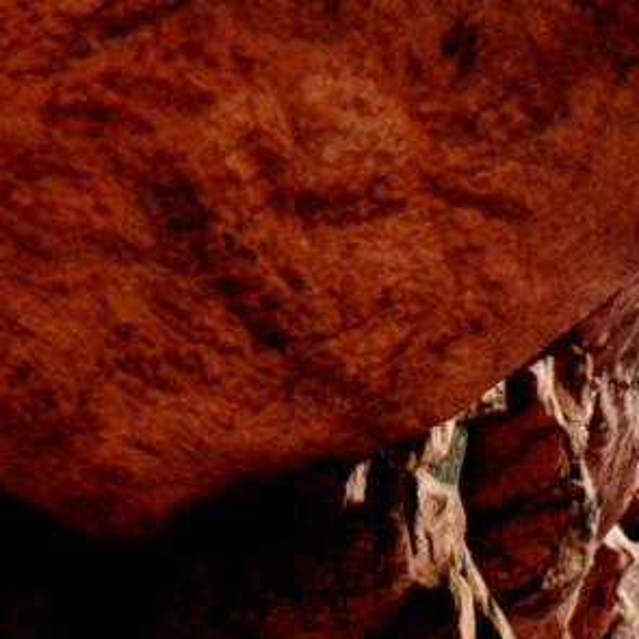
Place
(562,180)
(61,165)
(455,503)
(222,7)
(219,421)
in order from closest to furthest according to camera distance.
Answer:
(222,7) → (61,165) → (562,180) → (219,421) → (455,503)

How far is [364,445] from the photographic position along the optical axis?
134 inches

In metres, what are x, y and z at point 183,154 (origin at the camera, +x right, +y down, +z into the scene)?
(-0.49, -0.60, 2.44)

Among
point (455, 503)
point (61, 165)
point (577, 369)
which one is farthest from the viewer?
point (577, 369)

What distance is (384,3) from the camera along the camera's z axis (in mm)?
2168

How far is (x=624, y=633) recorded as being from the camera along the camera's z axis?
19.6m

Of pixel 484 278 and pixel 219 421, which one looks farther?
pixel 219 421

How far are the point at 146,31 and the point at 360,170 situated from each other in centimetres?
89

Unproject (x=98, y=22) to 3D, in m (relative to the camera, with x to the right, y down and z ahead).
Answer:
(-0.77, -1.03, 2.29)

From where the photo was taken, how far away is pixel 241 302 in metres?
2.77

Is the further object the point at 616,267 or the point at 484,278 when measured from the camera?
the point at 616,267

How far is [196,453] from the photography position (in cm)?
313

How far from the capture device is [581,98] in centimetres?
245

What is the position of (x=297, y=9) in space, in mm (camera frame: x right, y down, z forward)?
(-71, -1036, 2183)

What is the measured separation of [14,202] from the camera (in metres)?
2.51

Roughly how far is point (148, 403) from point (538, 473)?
146 inches

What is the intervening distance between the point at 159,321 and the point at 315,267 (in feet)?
2.16

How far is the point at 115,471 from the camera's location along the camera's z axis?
322 centimetres

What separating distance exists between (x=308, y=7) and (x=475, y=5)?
22.1 inches

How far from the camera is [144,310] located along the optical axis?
277 cm

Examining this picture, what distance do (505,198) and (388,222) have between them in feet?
1.49

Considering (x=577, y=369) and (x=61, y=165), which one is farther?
(x=577, y=369)

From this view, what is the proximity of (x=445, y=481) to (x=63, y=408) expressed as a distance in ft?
9.41
